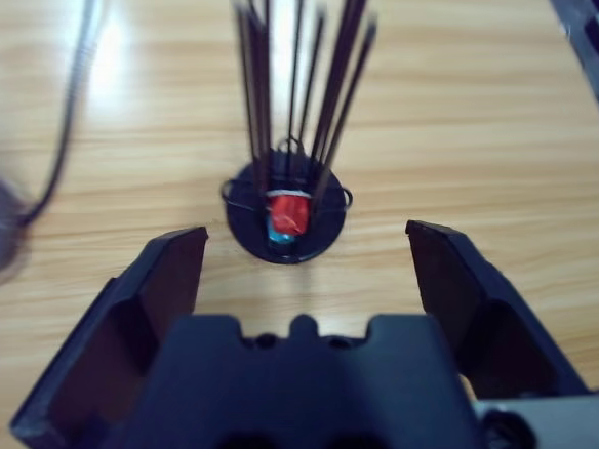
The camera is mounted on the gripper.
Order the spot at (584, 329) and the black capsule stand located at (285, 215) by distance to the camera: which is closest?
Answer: The black capsule stand located at (285, 215)
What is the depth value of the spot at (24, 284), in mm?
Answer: 243 millimeters
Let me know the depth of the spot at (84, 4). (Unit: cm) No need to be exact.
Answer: 35 centimeters
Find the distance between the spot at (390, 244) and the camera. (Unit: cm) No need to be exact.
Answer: 29 centimeters
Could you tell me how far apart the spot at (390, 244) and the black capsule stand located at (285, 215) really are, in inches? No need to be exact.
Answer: 5 inches
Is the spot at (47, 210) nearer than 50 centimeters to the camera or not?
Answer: Yes
